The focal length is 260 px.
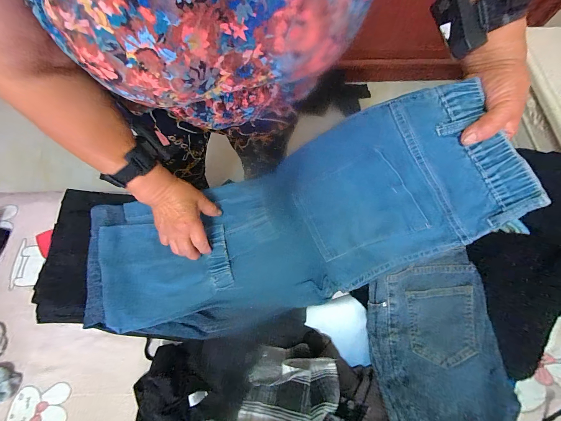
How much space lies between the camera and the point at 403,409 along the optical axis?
1.307ft

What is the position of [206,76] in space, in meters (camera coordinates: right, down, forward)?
(-0.063, -0.114, 0.219)

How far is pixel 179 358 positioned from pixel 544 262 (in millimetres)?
747

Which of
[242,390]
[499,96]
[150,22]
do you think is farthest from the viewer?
[242,390]

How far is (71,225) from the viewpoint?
1.583ft

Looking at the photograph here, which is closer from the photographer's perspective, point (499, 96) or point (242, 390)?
point (499, 96)

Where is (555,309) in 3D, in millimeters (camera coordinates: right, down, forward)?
(536, 195, 510)

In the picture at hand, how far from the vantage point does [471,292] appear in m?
0.454

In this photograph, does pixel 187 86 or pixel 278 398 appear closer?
pixel 187 86

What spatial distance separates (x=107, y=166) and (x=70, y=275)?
0.285 m

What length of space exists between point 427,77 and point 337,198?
125.9 centimetres

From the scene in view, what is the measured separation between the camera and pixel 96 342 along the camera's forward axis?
44.9 cm

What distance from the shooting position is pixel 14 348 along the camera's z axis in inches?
17.35

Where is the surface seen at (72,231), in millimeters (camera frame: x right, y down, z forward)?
(-398, 41, 483)

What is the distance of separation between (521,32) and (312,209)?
1.074ft

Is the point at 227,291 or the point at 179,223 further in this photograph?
the point at 227,291

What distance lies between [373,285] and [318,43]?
39.0 cm

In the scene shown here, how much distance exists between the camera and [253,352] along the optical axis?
42.8 centimetres

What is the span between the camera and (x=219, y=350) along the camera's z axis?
431 millimetres

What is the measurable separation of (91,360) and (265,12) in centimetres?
58.0

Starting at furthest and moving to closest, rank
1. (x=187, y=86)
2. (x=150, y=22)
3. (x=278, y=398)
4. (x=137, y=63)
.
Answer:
(x=278, y=398), (x=187, y=86), (x=137, y=63), (x=150, y=22)

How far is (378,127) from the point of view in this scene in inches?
14.02

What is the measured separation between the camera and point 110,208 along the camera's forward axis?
455 millimetres
